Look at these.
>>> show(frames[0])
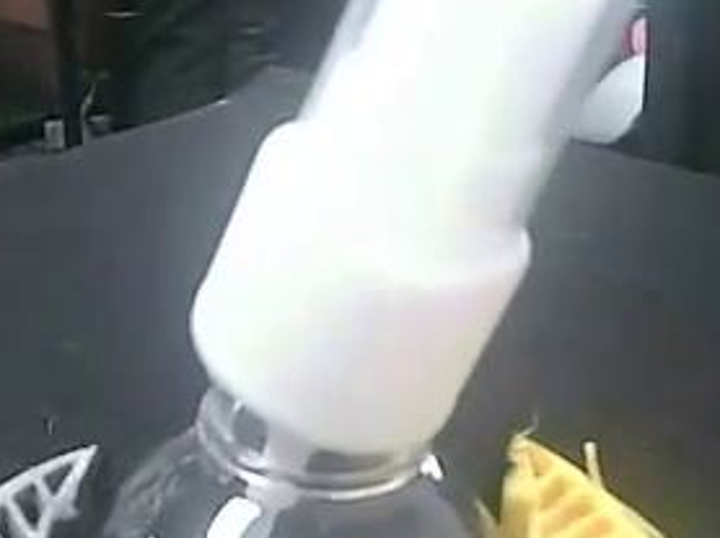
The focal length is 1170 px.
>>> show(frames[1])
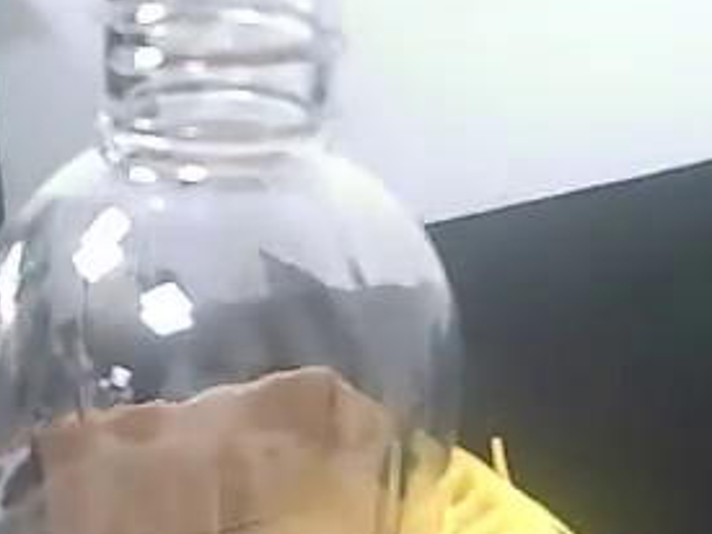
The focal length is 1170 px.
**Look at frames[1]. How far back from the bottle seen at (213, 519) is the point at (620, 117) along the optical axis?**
89.9 cm

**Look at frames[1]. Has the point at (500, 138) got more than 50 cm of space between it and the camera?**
Yes

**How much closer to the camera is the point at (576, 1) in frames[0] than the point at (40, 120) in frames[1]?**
161.0 cm

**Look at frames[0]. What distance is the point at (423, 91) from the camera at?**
8.8 cm

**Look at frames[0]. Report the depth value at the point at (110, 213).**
44.1 cm

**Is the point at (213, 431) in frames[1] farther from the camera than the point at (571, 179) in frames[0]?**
No

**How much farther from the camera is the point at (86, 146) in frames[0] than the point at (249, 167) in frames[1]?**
42.2 cm

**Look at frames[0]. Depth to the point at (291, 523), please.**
10.0 cm

